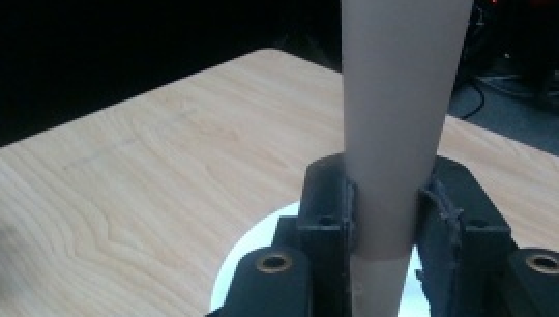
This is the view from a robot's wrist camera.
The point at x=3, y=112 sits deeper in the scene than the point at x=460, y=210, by 128.6 cm.
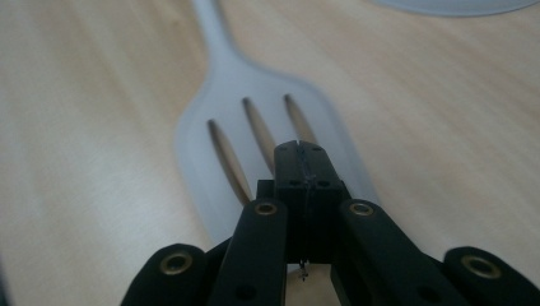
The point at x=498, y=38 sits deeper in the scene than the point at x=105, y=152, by 2.3 cm.
